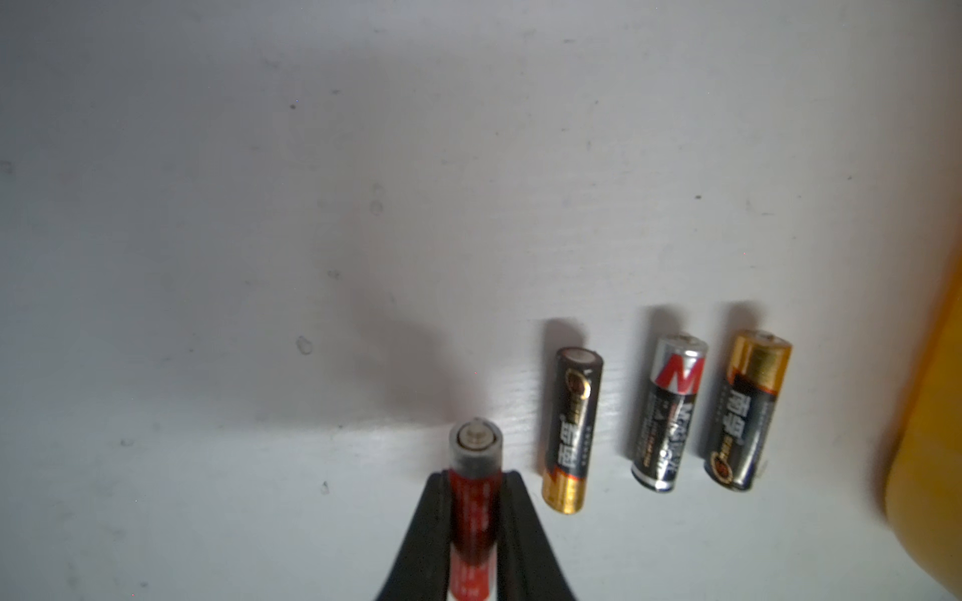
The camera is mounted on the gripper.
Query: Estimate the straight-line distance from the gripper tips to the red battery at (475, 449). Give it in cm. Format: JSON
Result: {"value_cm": 2.2}
